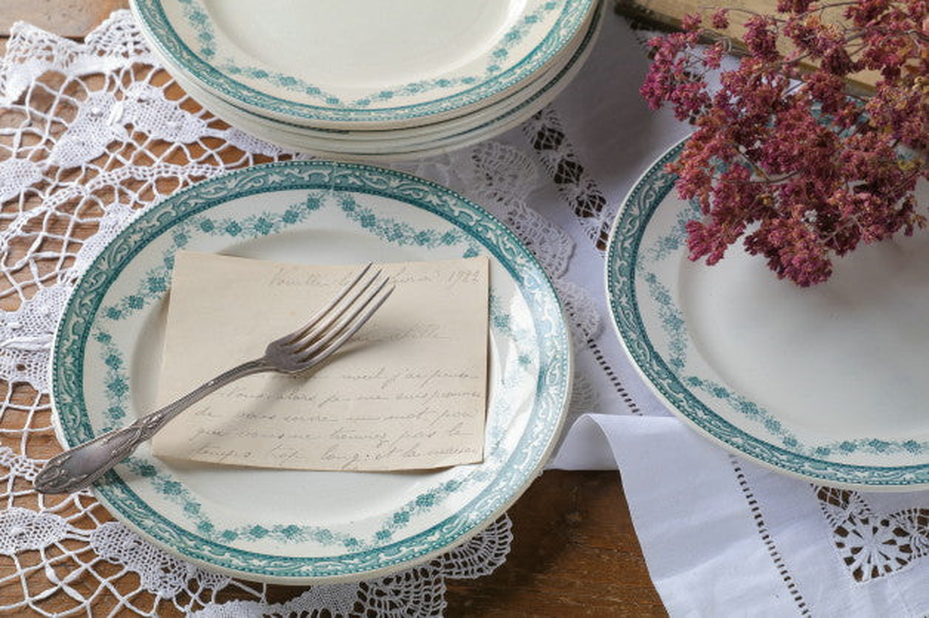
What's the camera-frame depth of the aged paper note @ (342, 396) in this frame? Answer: approx. 76.1 cm
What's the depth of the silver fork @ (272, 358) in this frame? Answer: approx. 76.2 cm
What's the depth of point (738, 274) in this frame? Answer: approx. 80.7 cm
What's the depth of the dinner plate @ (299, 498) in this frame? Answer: approx. 72.9 cm
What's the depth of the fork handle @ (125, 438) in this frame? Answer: approx. 71.4 cm
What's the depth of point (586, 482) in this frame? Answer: approx. 76.7 cm
